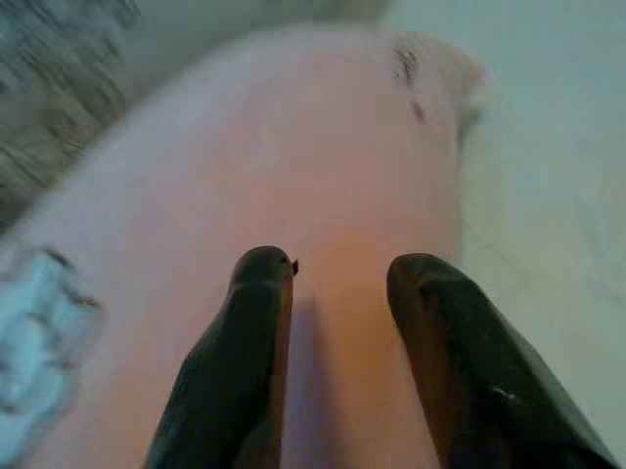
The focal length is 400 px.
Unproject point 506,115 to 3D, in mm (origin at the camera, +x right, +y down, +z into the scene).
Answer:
(175, -105, 356)

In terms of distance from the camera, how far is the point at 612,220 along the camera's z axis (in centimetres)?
24.8

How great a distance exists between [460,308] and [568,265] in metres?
0.211

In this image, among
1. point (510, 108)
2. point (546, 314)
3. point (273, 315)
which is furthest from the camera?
point (510, 108)

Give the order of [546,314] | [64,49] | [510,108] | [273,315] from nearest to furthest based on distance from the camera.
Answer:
[273,315]
[546,314]
[64,49]
[510,108]

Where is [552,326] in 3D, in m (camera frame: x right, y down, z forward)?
(0.131, 0.050, 0.216)

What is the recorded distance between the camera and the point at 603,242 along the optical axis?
24.0cm

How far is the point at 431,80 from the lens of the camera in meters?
0.244

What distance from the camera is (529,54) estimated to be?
41.5cm

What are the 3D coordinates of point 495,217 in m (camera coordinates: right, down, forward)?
(0.130, -0.011, 0.280)

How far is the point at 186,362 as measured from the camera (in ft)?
0.211

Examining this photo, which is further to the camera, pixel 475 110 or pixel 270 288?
pixel 475 110

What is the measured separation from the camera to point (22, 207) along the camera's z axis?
24.1cm

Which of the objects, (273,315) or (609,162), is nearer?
(273,315)

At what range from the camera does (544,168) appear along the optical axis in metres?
0.296

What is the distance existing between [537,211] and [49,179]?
0.324 m

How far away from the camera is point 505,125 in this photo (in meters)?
0.347

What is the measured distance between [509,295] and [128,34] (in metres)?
0.328

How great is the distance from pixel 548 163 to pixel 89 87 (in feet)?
1.115

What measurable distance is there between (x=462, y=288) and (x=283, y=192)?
111mm

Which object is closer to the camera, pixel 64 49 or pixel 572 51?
pixel 64 49

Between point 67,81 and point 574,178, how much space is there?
0.359 metres

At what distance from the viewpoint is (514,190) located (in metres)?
0.291
